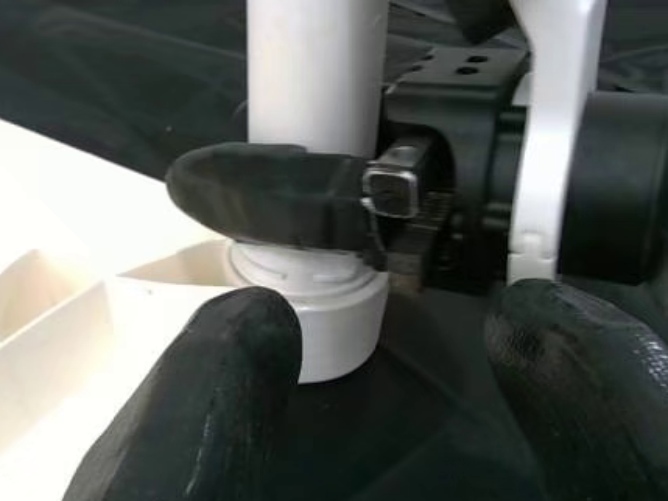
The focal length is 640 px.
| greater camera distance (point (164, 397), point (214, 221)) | point (214, 221) |
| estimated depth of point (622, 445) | 62 mm |
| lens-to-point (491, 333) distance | 104 mm |
